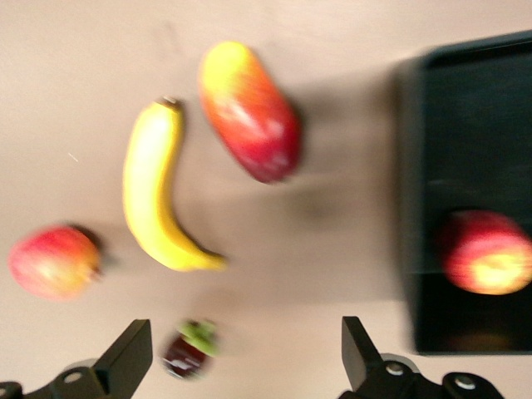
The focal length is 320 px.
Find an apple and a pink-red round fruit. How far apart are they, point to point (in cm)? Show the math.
Apple: at (486, 252), depth ≈ 26.9 cm
Pink-red round fruit: at (51, 262), depth ≈ 33.3 cm
Gap across the image ≈ 41.0 cm
Depth gap = 33.3 − 26.9 = 6.4 cm
Distance = √(gap across the image² + depth gap²) = √(41.0² + 6.4²) = 41.5 cm
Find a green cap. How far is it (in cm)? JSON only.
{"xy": [199, 337], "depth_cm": 40.4}
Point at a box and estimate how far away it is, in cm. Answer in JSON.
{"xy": [465, 108], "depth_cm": 27.8}
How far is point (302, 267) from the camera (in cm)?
36.8
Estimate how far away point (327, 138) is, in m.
0.304
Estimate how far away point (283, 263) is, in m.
0.369
